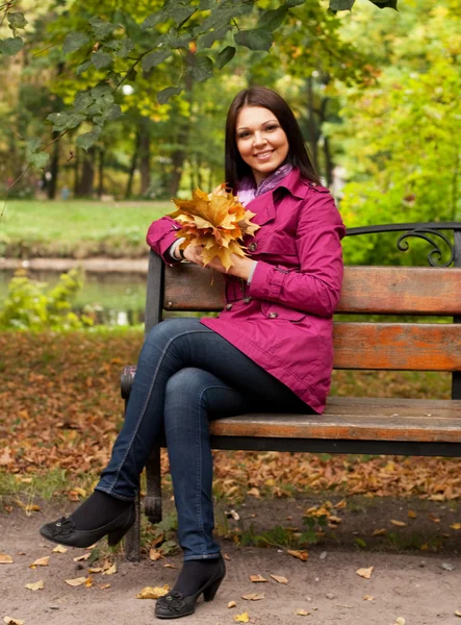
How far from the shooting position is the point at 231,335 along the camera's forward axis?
3.35 m

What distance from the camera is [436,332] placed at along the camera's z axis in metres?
3.85

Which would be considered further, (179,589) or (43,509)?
(43,509)

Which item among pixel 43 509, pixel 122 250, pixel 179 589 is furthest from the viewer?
pixel 122 250

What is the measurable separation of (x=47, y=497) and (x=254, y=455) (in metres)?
1.54

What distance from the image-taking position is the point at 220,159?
3256cm

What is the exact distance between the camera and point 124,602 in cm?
313

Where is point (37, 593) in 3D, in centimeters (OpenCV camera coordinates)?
(-66, 96, 326)

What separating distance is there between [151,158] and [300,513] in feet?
121

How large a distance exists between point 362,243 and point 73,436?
4.60 meters

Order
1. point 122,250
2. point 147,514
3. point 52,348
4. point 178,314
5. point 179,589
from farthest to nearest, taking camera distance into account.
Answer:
point 122,250 → point 178,314 → point 52,348 → point 147,514 → point 179,589

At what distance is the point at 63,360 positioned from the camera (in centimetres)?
801

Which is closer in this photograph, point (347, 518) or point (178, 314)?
point (347, 518)

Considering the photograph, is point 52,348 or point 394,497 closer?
point 394,497

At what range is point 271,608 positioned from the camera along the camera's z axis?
3.12 meters

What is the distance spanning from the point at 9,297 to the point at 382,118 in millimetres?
8347

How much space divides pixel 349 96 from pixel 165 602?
8.06 m

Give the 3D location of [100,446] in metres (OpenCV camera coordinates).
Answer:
(-0.75, 0.77, 5.50)

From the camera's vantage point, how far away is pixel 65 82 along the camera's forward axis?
9.09m

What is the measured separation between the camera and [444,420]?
3395mm

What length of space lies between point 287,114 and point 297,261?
1.94 ft

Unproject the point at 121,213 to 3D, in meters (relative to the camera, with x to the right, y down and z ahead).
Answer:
(-3.67, -3.34, 32.09)

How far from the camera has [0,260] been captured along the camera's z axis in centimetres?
2400
